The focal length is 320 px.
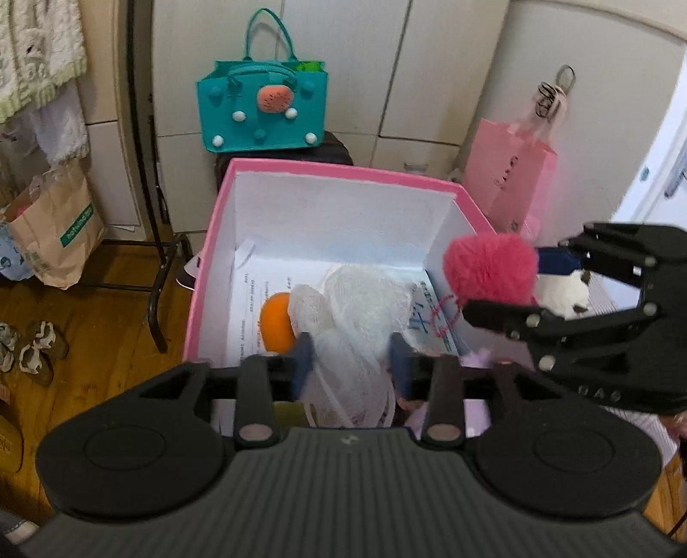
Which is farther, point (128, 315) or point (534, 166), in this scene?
point (128, 315)

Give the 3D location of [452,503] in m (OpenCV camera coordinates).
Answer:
(0.017, 0.038, 0.039)

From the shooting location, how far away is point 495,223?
0.85 meters

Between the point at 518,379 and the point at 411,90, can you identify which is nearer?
the point at 518,379

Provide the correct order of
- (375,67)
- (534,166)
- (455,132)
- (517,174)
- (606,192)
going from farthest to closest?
(455,132) → (375,67) → (517,174) → (534,166) → (606,192)

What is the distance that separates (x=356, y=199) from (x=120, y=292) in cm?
109.1

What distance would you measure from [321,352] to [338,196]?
0.544ft

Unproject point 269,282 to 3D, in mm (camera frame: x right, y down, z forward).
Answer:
(-72, 15, 291)

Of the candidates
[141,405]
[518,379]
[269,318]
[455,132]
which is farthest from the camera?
[455,132]

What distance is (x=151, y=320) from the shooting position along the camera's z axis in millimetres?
780

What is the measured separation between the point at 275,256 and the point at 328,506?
28.0 cm

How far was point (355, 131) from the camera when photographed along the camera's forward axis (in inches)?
38.04

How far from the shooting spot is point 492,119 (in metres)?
0.94

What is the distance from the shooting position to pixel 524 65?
749mm

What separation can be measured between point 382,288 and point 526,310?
2.95 inches

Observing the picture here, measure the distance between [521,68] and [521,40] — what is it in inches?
4.20

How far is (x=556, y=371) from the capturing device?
10.7cm

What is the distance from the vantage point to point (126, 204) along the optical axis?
1001 mm

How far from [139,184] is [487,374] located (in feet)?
4.19

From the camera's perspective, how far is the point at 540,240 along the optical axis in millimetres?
773

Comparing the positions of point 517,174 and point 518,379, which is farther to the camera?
point 517,174

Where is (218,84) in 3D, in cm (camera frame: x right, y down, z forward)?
(-27.9, -39.1, 57.3)

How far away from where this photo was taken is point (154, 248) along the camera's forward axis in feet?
3.66
